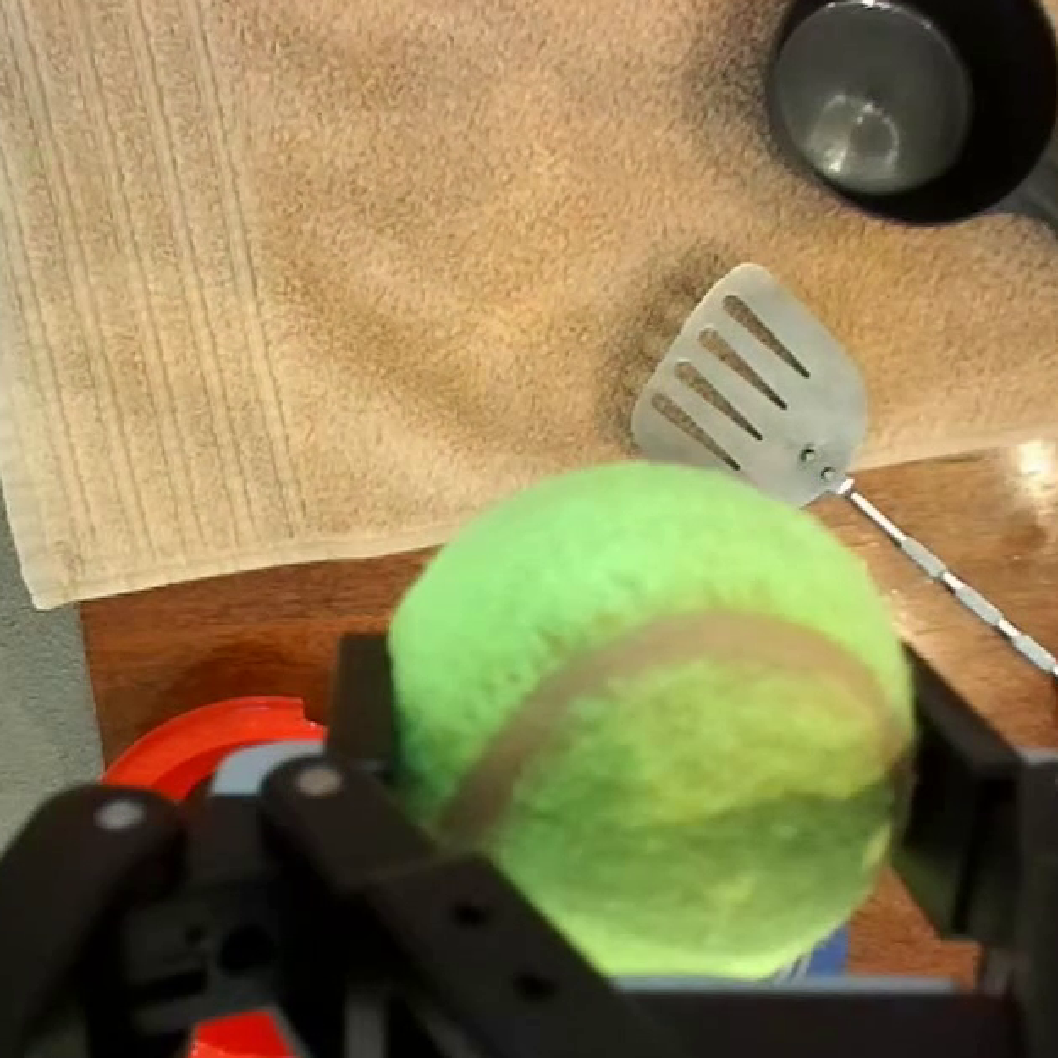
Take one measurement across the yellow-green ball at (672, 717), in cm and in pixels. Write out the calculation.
Real size ~ 6.4 cm
Opposite edges: (454, 541), (876, 881)
Apparent size = sqrt((876 - 454)**2 + (881 - 541)**2) = 542 px
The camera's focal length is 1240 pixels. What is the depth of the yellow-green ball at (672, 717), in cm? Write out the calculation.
Depth = focal length * real size / apparent size = 1240 * 6.4 / 542 = 14.6 cm
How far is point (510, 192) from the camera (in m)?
0.42
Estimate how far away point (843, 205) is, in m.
0.42
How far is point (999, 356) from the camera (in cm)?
42.9
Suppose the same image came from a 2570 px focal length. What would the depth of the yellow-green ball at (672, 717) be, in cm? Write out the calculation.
Depth = focal length * real size / apparent size = 2570 * 6.4 / 542 = 30.3 cm
